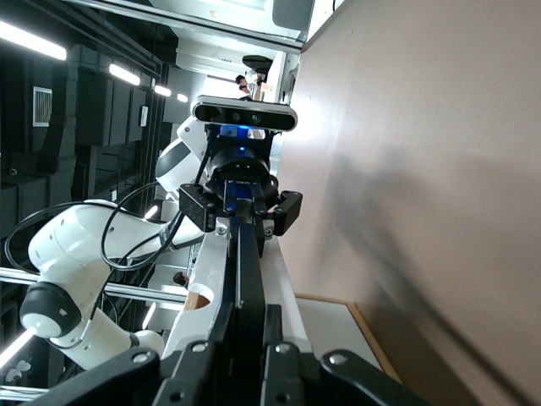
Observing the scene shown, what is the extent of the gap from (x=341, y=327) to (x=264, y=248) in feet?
0.499

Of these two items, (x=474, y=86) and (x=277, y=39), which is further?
(x=277, y=39)

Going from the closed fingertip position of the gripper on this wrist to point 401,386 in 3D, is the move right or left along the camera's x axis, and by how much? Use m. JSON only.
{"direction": "right", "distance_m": 0.050}

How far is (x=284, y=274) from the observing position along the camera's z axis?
22.9 cm

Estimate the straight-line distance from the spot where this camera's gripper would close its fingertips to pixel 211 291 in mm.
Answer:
53

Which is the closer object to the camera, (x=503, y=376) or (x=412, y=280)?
(x=503, y=376)

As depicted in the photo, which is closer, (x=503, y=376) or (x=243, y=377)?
(x=243, y=377)

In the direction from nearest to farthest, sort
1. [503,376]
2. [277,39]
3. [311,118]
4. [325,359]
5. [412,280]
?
[325,359]
[503,376]
[412,280]
[311,118]
[277,39]

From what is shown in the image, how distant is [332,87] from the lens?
710 millimetres

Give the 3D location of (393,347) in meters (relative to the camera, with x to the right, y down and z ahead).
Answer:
(0.117, 0.139, 0.316)

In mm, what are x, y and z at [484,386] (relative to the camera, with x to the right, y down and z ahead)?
(135, 116, 206)

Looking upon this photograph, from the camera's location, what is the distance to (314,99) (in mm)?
870

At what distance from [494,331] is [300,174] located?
0.707 metres

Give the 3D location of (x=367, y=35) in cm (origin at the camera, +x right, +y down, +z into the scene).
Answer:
(15.8, -28.3, 54.2)

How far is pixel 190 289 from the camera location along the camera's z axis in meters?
0.221

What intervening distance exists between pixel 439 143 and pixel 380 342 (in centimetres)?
20.9

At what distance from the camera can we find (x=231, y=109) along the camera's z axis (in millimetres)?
314

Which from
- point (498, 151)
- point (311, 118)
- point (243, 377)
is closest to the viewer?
point (243, 377)

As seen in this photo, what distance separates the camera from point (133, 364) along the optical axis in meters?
0.106

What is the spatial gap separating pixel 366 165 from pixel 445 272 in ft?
0.740

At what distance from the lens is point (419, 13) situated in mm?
375

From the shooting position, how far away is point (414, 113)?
0.349 meters

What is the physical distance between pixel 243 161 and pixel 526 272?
0.234m

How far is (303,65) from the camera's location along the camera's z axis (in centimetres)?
117.4

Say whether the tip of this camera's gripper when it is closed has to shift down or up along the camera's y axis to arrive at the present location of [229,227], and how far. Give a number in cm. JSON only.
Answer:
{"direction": "up", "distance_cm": 4.2}

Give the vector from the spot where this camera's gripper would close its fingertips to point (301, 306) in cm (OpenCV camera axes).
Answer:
(4.4, 5.9, 21.7)

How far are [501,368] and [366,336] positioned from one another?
0.164 metres
